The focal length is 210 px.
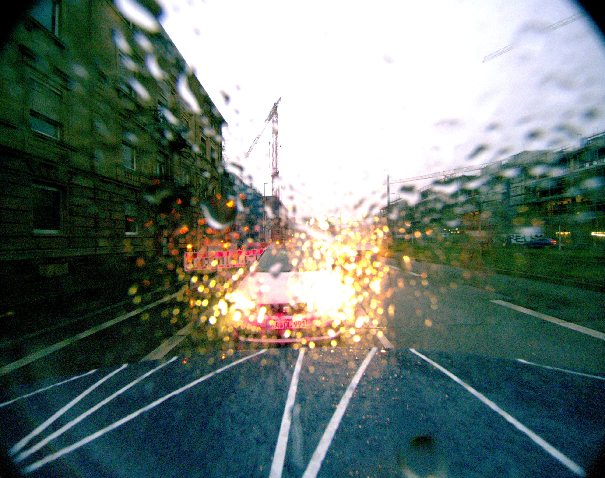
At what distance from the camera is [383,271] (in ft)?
32.4

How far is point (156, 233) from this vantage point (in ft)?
47.5

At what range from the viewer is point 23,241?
714 centimetres

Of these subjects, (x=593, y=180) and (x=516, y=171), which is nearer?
(x=593, y=180)

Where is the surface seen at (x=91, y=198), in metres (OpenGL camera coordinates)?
(-9.39, 1.90, -9.39)

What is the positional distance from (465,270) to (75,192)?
1673 cm

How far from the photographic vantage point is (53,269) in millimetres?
7972

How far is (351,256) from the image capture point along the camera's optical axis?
34.0ft

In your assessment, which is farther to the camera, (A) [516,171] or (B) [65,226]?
(A) [516,171]

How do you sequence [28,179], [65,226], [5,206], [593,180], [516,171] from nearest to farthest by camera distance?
[5,206] < [28,179] < [65,226] < [593,180] < [516,171]

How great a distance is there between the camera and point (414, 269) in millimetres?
9938

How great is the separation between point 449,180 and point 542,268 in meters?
71.3

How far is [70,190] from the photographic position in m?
8.57

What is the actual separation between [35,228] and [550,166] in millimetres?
69907

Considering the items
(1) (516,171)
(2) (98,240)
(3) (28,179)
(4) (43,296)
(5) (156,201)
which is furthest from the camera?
(1) (516,171)

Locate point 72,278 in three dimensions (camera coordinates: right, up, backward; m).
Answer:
(-9.15, -1.46, -8.41)

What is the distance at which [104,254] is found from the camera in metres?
9.89

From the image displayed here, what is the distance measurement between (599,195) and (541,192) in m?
7.04

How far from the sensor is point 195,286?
403 inches

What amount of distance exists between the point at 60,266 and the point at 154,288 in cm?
410

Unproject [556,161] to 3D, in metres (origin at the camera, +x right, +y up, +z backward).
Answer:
(47.73, 14.99, -40.06)

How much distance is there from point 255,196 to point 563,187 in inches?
2367

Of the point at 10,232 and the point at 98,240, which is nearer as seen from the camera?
the point at 10,232
